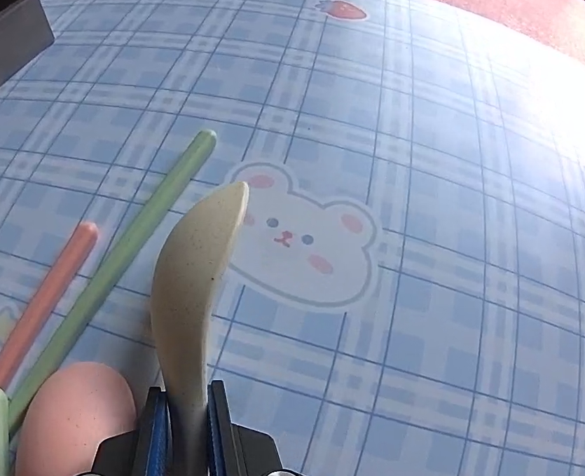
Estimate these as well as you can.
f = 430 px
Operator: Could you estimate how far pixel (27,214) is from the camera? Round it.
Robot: It's about 0.15 m away.
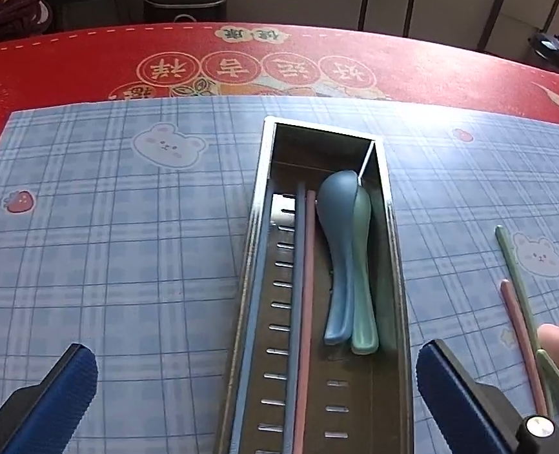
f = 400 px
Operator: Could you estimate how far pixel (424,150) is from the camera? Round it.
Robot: It's about 0.38 m away.
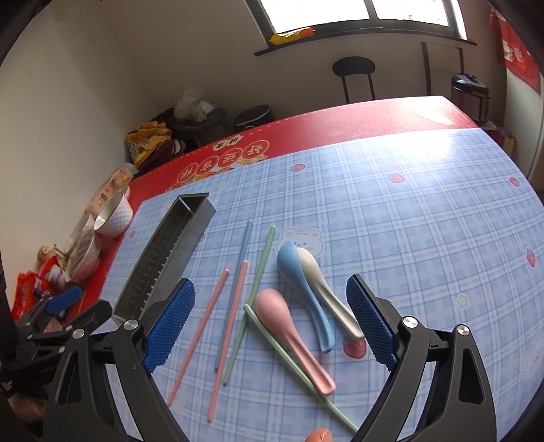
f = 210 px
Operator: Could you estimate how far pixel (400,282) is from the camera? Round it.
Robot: It's about 0.19 m away.
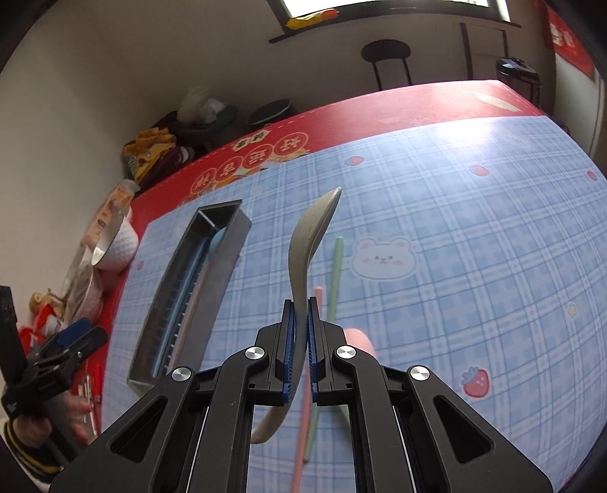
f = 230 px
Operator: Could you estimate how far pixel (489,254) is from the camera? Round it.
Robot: It's about 0.17 m away.
